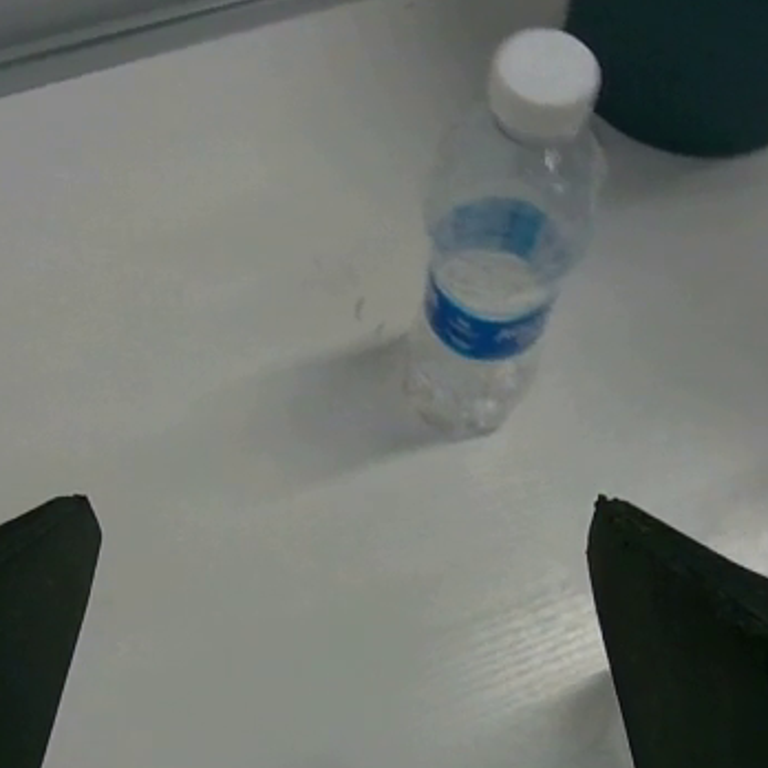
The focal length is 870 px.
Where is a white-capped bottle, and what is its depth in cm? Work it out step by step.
Position in the image: (513, 190)
Endpoints: (426, 209), (579, 253)
Size in pixels = sqrt((579 - 426)^2 + (253 - 209)^2) = 159 px
Real size ≈ 5.7 cm
Distance from the camera = focal length * real size / size in pixels = 870 * 5.7 / 159 = 31.2 cm
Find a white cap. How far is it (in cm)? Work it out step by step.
Position in the image: (544, 91)
Endpoints: (544, 29), (544, 140)
Size in pixels = 140 - 29 = 111 px
Real size ≈ 3.3 cm
Distance from the camera = focal length * real size / size in pixels = 870 * 3.3 / 111 = 25.9 cm
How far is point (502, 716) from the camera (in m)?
0.394
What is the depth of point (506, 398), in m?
0.429
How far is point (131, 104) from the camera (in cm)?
52.9
